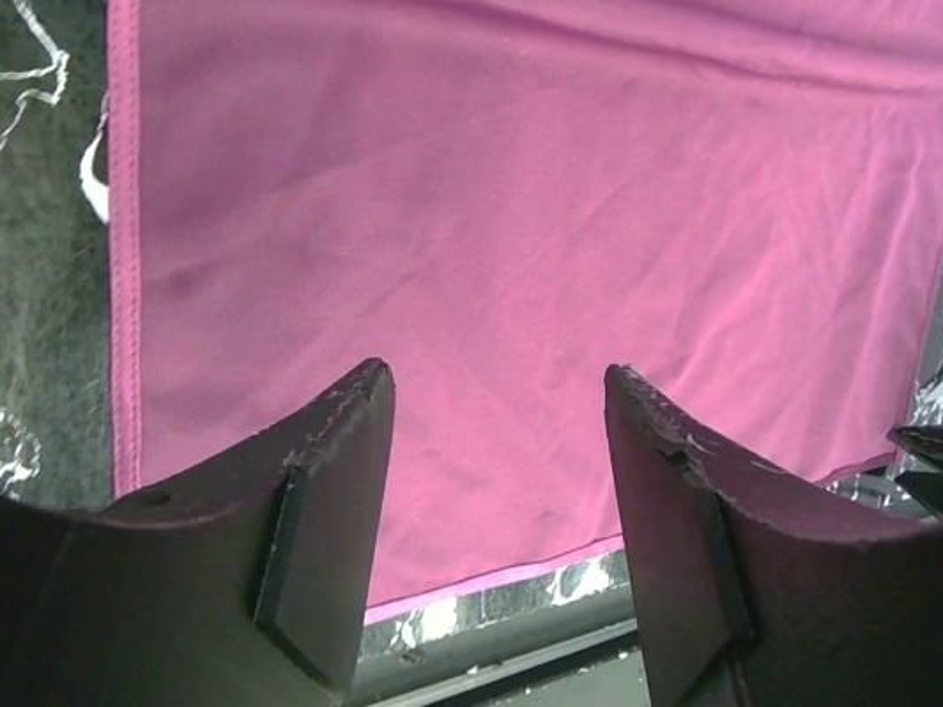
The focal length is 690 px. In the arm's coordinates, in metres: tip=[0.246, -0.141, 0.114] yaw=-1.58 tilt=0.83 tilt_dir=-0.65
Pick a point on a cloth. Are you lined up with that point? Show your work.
Cloth: pixel (506, 128)
Where the gripper would land if lowered vertically: (335, 282)
Gap right in the image ≈ 0.068 m
Gap up in the image ≈ 0.053 m
Image right, in the arm's axes = (cos(yaw), sin(yaw)) = (cos(-1.58), sin(-1.58)) = (-0.009, -1.000)
Image up, in the arm's axes = (-sin(yaw), cos(yaw)) = (1.000, -0.009)
Move = gap right × image right + gap up × image up = 0.068 × (-0.009, -1.000) + 0.053 × (1.000, -0.009) = (0.052, -0.068) m
New position = tip + move = (0.246, -0.141) + (0.052, -0.068) = (0.298, -0.209) m
Length of the move = √(0.052² + (-0.068)²) = 0.086 m
Lined up (within 0.02 m)? 0.086 ≥ 0.02, so no
